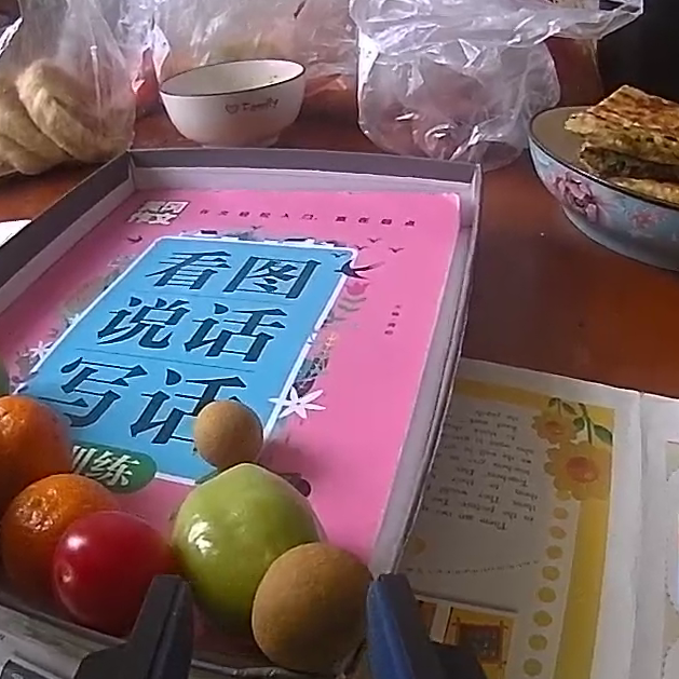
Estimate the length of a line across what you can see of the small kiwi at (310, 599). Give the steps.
Physical span ≈ 2.7 cm
Edge pixels: (300, 669), (319, 542)
Span in the image = √((319 - 300)² + (669 - 542)²) = 128 px
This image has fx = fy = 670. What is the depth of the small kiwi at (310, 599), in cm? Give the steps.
Depth = focal length × physical span / span in the image = 670 × 2.7 / 128 = 14.1 cm
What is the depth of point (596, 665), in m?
0.168
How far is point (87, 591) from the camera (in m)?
0.145
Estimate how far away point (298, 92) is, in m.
0.457
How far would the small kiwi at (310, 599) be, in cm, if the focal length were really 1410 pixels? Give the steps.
Depth = focal length × physical span / span in the image = 1410 × 2.7 / 128 = 29.7 cm
